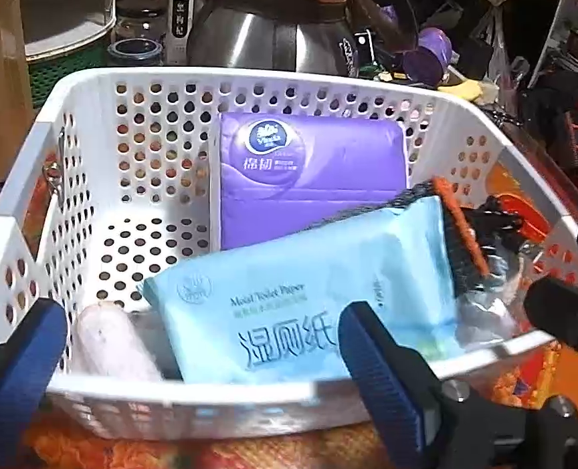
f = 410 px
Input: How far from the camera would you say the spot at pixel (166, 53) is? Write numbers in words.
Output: Eighteen inches
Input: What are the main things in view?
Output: White basket, light blue moist toilet paper pack, purple pack, pale pink rounded object, dark grey item with orange edge, patterned orange cloth, dark gripper fingers
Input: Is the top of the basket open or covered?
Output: Open
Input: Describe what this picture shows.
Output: A white plastic basket with holes in its sides holds a light blue pack of moist toilet paper, a purple pack and a few other items, with dark gripper parts at the edges of the view and clutter behind.
